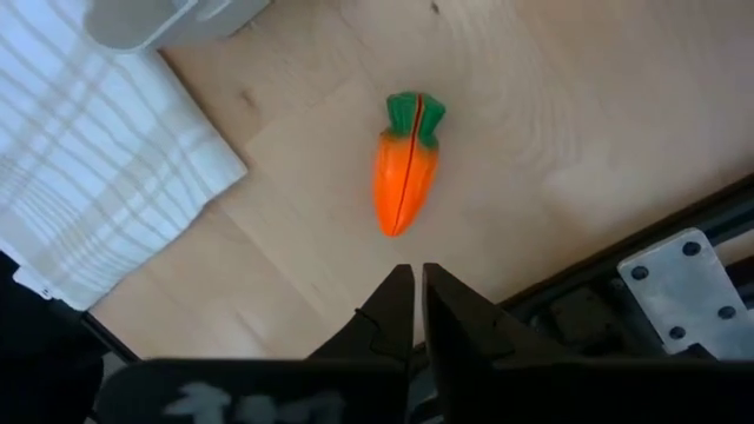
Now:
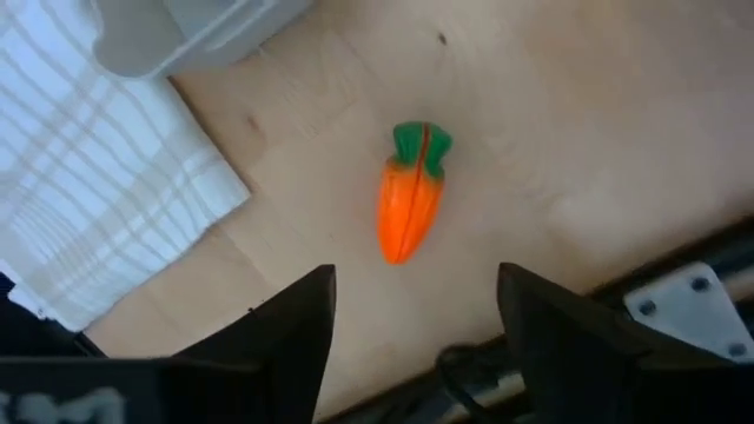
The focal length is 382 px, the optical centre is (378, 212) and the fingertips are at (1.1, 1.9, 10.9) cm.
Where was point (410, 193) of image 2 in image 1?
[405, 165]
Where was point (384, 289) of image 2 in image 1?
[382, 262]
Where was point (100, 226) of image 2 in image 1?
[99, 206]
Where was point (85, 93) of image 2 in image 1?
[78, 71]
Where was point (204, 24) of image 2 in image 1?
out of view
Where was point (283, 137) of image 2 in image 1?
[278, 113]
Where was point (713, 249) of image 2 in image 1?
[706, 214]
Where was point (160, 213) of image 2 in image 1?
[158, 191]
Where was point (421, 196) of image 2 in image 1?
[415, 167]
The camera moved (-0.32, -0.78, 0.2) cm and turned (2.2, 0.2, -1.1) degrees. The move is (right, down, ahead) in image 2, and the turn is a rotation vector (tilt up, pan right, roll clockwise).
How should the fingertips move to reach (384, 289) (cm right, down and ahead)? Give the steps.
Same point in image 1: (382, 262)
Lens distortion: small
Without the rotation = (382, 262) rotated by (-2.2, -0.2, 1.1) degrees = (380, 277)
Disparity in y = 277 − 289 = -12 px
Pixels from centre = 277 − 212 = 65 px
Depth = (focal length × move down − pixels from centre × move ahead) / disparity = (382 × (-0.78) − 65 × 0.2) / (-12) = (-297.96 − 13) / (-12) = -310.96 / (-12) = 25.9 cm
Right of the camera = (x − centre x) × depth / focal length = (384 − 378) × 25.9 / 382 = 0.4 cm
Down from the camera = (y − centre y) × depth / focal length = (289 − 212) × 25.9 / 382 = 5.2 cm
Offset = (right, down, depth) − fingertips = (0.4, 5.2, 25.9) − (1.1, 1.9, 10.9) = (-0.7, 3.3, 15.0) cm
Between the fingers? no
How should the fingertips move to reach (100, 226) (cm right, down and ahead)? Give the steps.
Same point in image 1: (99, 206)
Lens distortion: small
Without the rotation = (99, 206) rotated by (-2.2, -0.2, 1.1) degrees = (97, 215)
Disparity in y = 215 − 226 = -11 px
Pixels from centre = 215 − 212 = 3 px
Depth = (focal length × move down − pixels from centre × move ahead) / disparity = (382 × (-0.78) − 3 × 0.2) / (-11) = (-297.96 − 0.6) / (-11) = -298.56 / (-11) = 27.1 cm
Right of the camera ≈ -19.9 cm
Down from the camera ≈ 1.0 cm
Offset = (right, down, depth) − fingertips = (-19.9, 1.0, 27.1) − (1.1, 1.9, 10.9) = (-21.0, -0.9, 16.2) cm
Between the fingers? no
